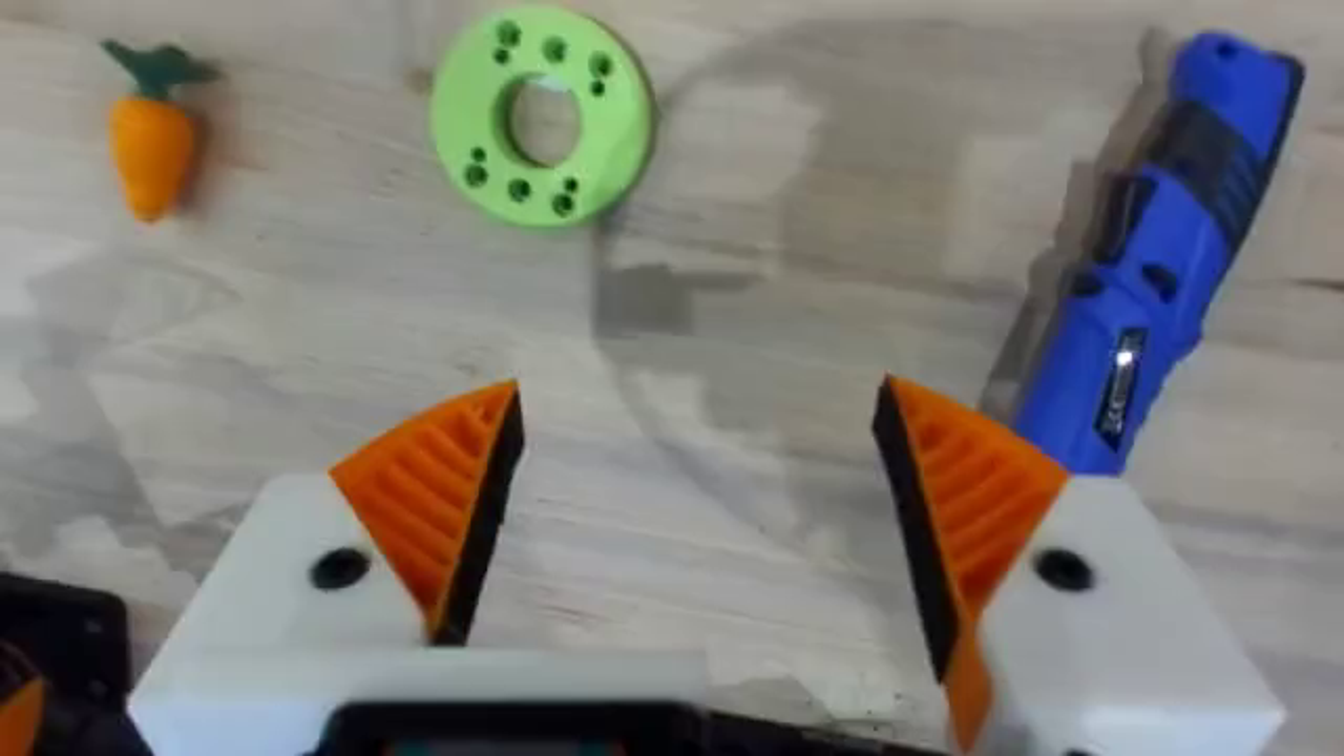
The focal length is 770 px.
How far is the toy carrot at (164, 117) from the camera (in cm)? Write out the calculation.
True size ≈ 6.3 cm
Edges: (159, 47), (172, 202)
Size in the image = sqrt((172 - 159)^2 + (202 - 47)^2) = 156 px
Distance = focal length * true size / size in the image = 770 * 6.3 / 156 = 31.1 cm
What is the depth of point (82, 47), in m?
0.333
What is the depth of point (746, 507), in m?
0.372
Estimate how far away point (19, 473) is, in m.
0.397
